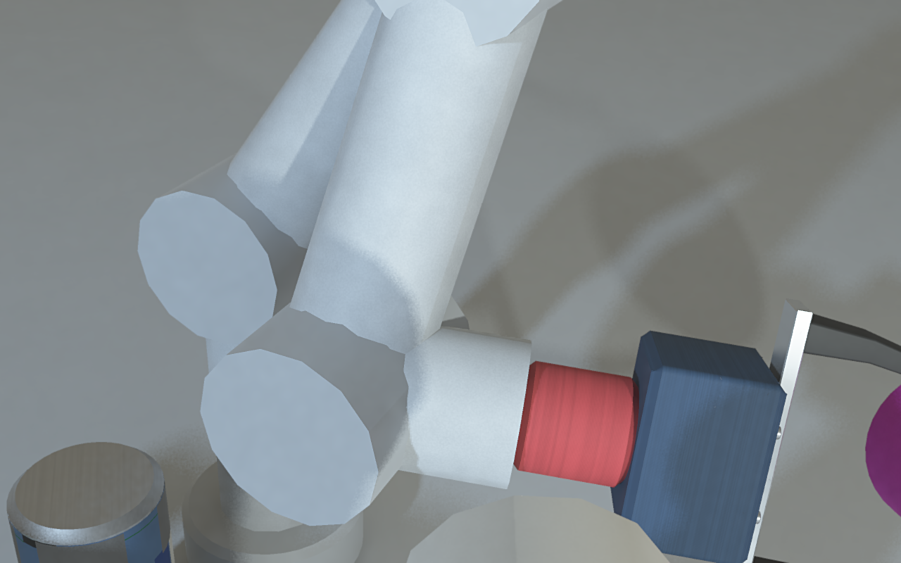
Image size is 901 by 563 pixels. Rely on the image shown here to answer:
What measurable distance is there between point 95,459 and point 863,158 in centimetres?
92.4

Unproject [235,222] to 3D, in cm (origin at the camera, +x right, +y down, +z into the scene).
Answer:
(-9.2, -2.6, 45.6)

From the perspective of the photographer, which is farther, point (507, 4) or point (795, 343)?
point (795, 343)

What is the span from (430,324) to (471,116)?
3.13 inches

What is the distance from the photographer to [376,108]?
38.0 centimetres

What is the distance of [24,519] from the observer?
17.48 inches

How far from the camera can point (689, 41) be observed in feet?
4.909

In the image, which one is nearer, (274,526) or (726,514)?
(726,514)

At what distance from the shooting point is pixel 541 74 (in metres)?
1.346

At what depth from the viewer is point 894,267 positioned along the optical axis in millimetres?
928

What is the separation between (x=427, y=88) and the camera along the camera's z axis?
0.372 metres

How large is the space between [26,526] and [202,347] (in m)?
0.341

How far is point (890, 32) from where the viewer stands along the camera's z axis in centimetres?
157.9

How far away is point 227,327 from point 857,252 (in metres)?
0.659

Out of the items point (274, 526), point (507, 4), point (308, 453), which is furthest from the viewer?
point (274, 526)

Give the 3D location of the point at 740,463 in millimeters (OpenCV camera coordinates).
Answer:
(105, 66, 385)

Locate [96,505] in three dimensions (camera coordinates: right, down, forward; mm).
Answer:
(-151, 95, 452)

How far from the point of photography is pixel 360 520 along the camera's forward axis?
590 millimetres

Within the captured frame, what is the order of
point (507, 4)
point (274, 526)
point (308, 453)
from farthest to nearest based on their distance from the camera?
point (274, 526)
point (308, 453)
point (507, 4)

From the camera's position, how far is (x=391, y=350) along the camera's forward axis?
389mm

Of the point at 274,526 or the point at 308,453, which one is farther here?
the point at 274,526

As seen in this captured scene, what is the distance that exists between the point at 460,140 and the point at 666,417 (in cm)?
12.5

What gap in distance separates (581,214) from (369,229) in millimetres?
636
